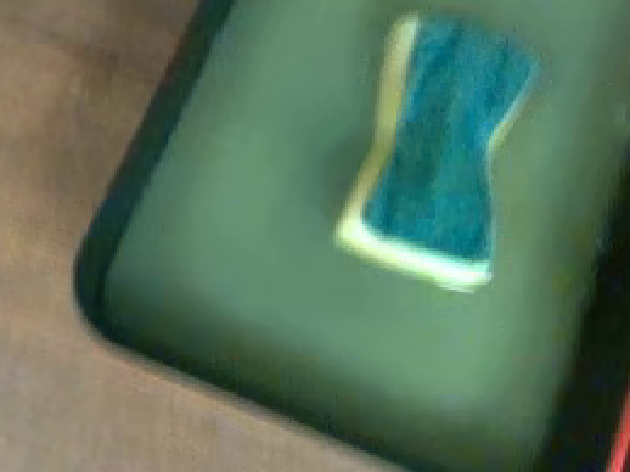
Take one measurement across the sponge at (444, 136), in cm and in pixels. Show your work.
True size ≈ 9.6 cm
Edge pixels: (407, 274), (475, 25)
Size in pixels = √((475 - 407)² + (274 - 25)²) = 258 px
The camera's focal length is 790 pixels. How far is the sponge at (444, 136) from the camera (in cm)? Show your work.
Depth = focal length · true size / size in pixels = 790 · 9.6 / 258 = 29.4 cm
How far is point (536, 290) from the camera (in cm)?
30.1
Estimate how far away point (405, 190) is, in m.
0.279
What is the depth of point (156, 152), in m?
0.292
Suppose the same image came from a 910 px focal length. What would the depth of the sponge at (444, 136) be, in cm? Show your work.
Depth = focal length · true size / size in pixels = 910 · 9.6 / 258 = 33.9 cm
